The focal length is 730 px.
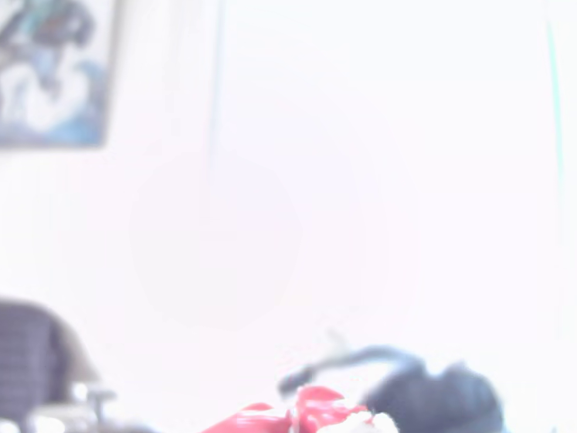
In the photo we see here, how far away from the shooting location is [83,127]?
1.525 m

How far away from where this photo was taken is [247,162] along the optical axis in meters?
1.546

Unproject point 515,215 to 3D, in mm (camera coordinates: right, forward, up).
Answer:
(522, 1581, 8)

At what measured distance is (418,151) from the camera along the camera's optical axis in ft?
5.175

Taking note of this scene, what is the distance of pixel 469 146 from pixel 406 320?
0.415 meters

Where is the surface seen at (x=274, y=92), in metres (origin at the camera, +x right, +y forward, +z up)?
(-0.029, 1.565, 0.272)

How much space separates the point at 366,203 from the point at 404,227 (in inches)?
3.89

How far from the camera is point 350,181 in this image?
156.0 cm

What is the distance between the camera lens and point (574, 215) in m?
1.597

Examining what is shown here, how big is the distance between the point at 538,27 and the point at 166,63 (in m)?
0.907

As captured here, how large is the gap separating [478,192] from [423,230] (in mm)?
160

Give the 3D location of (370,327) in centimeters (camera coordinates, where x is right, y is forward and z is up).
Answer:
(17.8, 153.6, -23.7)

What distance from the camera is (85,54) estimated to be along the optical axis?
1541 millimetres

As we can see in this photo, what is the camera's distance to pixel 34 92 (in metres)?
1.524

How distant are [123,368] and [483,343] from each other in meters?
0.794

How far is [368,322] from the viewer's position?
153.7 cm

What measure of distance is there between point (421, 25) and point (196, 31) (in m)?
0.518

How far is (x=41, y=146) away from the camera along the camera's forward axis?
59.59 inches
